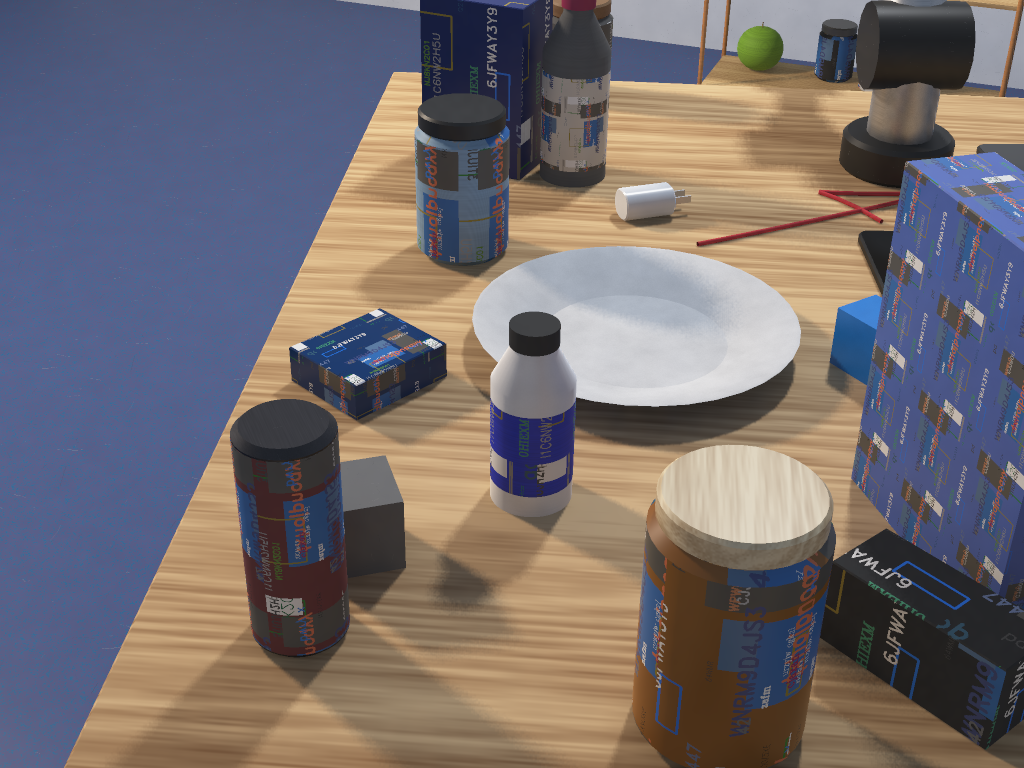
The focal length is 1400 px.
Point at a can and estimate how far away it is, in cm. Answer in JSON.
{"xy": [291, 525], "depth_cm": 69.2}
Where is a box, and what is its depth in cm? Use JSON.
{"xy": [368, 363], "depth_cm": 94.7}
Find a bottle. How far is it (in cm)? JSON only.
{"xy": [532, 420], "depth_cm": 81.3}
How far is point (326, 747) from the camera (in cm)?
68.9
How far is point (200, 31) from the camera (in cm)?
406.0
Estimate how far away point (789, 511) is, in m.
0.622
